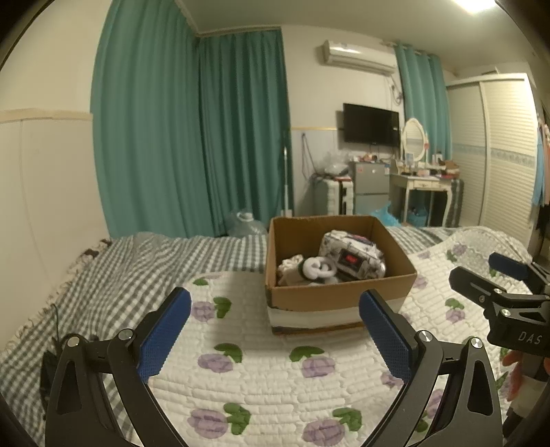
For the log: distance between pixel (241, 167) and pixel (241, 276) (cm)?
That's roughly 190.2cm.
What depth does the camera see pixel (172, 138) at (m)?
The depth is 1.272m.
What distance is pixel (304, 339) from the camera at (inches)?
Approximately 11.4in.
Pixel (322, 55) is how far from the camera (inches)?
Roughly 65.7in.
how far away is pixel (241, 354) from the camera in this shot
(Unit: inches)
Around 10.3in.
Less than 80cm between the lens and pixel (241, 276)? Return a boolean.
True
